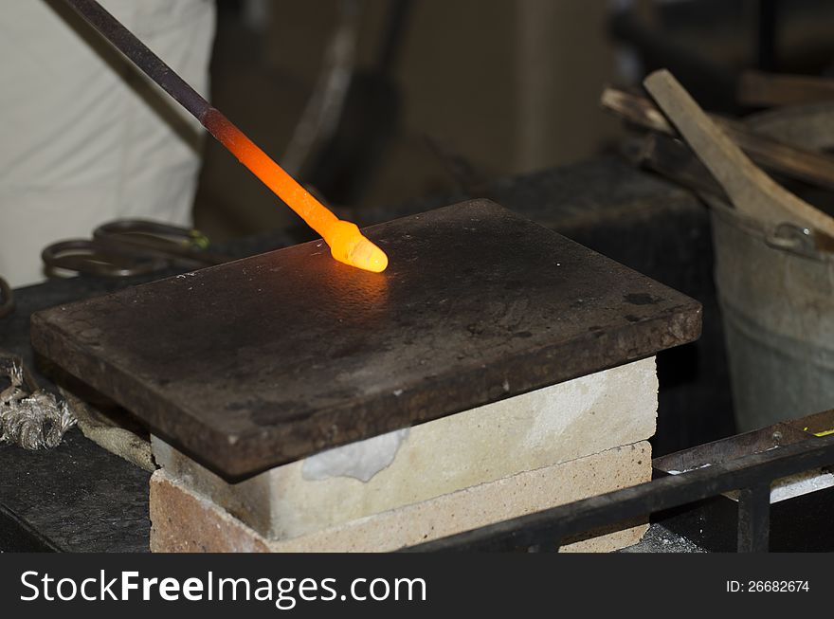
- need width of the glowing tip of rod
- 0.7 inches
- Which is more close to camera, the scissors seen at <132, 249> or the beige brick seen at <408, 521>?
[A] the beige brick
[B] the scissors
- [A]
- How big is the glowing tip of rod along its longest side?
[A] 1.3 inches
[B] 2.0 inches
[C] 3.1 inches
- [A]
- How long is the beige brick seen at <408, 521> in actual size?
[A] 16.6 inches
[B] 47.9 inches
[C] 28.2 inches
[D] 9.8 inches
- [D]
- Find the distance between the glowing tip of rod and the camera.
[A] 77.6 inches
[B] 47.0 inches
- [B]
